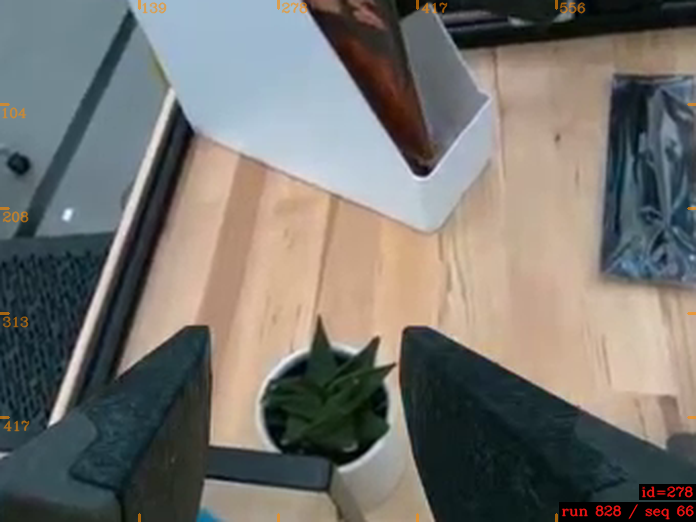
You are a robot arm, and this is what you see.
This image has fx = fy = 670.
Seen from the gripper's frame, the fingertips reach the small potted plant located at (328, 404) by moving 29 millimeters right, 140 millimeters down and 196 millimeters forward.
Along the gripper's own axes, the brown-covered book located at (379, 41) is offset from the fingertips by 63 millimeters right, 33 millimeters up and 303 millimeters forward.
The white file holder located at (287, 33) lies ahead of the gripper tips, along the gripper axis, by 332 millimeters.
